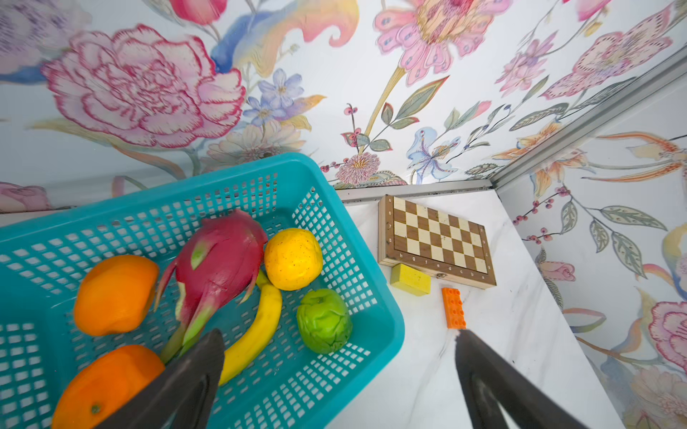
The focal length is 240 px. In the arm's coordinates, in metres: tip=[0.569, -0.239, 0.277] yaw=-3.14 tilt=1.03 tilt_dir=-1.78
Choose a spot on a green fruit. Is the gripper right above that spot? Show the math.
Green fruit: at (325, 325)
Where the gripper would land: (268, 356)
Gap right in the picture ≈ 0.056 m
Gap up in the picture ≈ 0.029 m
Picture right, in the arm's axes = (cos(yaw), sin(yaw)) = (cos(-3.14), sin(-3.14)) = (-1.000, -0.002)
Picture up, in the arm's axes = (-sin(yaw), cos(yaw)) = (0.002, -1.000)
Move = gap right × picture right + gap up × picture up = 0.056 × (-1.000, -0.002) + 0.029 × (0.002, -1.000) = (-0.056, -0.029) m
Goal = tip + move = (0.569, -0.239) + (-0.056, -0.029) = (0.513, -0.268) m
Distance to move = √((-0.056)² + (-0.029)²) = 0.063 m
Lined up (within 0.02 m)? 0.063 ≥ 0.02, so no
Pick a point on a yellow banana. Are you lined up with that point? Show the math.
Yellow banana: at (244, 350)
Where the gripper would land: (268, 356)
Gap right in the picture ≈ -0.029 m
Gap up in the picture ≈ 0.004 m
Picture right, in the arm's axes = (cos(yaw), sin(yaw)) = (cos(-3.14), sin(-3.14)) = (-1.000, -0.002)
Picture up, in the arm's axes = (-sin(yaw), cos(yaw)) = (0.002, -1.000)
Move = gap right × picture right + gap up × picture up = -0.029 × (-1.000, -0.002) + 0.004 × (0.002, -1.000) = (0.029, -0.004) m
Goal = tip + move = (0.569, -0.239) + (0.029, -0.004) = (0.598, -0.243) m
Distance to move = √(0.029² + (-0.004)²) = 0.029 m
Lined up (within 0.02 m)? 0.029 ≥ 0.02, so no
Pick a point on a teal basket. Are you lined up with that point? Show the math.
Teal basket: at (297, 386)
Where the gripper would land: (268, 356)
Gap right in the picture ≈ 0.031 m
Gap up in the picture ≈ -0.028 m
Picture right, in the arm's axes = (cos(yaw), sin(yaw)) = (cos(-3.14), sin(-3.14)) = (-1.000, -0.002)
Picture up, in the arm's axes = (-sin(yaw), cos(yaw)) = (0.002, -1.000)
Move = gap right × picture right + gap up × picture up = 0.031 × (-1.000, -0.002) + (-0.028) × (0.002, -1.000) = (-0.031, 0.028) m
Goal = tip + move = (0.569, -0.239) + (-0.031, 0.028) = (0.538, -0.211) m
Distance to move = √((-0.031)² + 0.028²) = 0.042 m
Lined up (within 0.02 m)? 0.042 ≥ 0.02, so no
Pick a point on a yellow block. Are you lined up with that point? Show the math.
Yellow block: at (411, 280)
Where the gripper would land: (268, 356)
Gap right in the picture ≈ 0.213 m
Gap up in the picture ≈ 0.100 m
Picture right, in the arm's axes = (cos(yaw), sin(yaw)) = (cos(-3.14), sin(-3.14)) = (-1.000, -0.002)
Picture up, in the arm's axes = (-sin(yaw), cos(yaw)) = (0.002, -1.000)
Move = gap right × picture right + gap up × picture up = 0.213 × (-1.000, -0.002) + 0.100 × (0.002, -1.000) = (-0.213, -0.100) m
Goal = tip + move = (0.569, -0.239) + (-0.213, -0.100) = (0.356, -0.339) m
Distance to move = √((-0.213)² + (-0.100)²) = 0.235 m
Lined up (within 0.02 m)? 0.235 ≥ 0.02, so no
